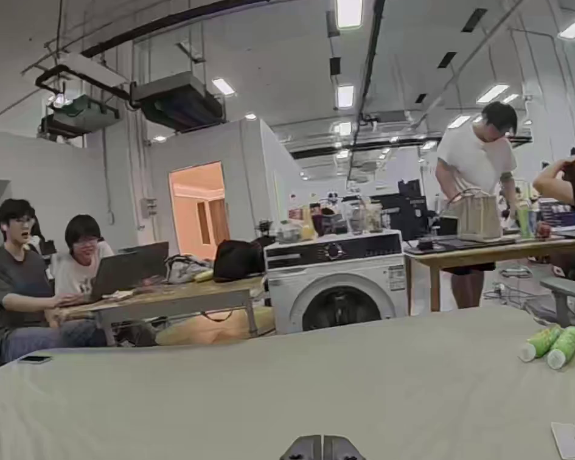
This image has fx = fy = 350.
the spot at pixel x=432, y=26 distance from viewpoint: 6684 millimetres
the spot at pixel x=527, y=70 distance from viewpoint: 5229 millimetres
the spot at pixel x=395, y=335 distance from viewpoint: 954 millimetres
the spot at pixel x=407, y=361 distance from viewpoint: 743 millimetres
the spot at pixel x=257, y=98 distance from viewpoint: 8389 millimetres
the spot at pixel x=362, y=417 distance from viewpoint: 537 millimetres
